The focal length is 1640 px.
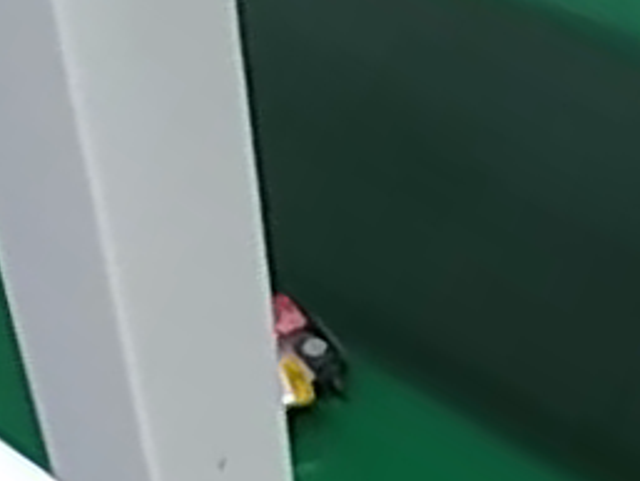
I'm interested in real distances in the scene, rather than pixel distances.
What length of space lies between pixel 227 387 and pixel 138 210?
5.8cm

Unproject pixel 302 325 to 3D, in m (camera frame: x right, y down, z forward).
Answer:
(-0.006, 0.027, 0.522)

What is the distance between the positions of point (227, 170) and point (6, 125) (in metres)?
0.044

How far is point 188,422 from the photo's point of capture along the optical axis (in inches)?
13.58

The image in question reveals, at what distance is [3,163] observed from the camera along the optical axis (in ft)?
1.003

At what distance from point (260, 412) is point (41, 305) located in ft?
0.192

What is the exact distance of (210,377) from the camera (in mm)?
342

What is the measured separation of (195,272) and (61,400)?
0.049 meters

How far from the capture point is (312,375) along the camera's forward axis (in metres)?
0.503

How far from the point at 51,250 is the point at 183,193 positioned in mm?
28

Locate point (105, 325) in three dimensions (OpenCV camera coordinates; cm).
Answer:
(-4.1, 1.6, 31.7)

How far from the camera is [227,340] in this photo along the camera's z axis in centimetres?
34.0

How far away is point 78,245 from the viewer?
1.002 feet

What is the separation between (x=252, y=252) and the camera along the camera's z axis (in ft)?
1.095

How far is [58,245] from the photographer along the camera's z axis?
0.310 m

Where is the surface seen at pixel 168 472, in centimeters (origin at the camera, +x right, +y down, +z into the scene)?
(-3.2, 4.9, 34.9)

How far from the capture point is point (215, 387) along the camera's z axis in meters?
0.345
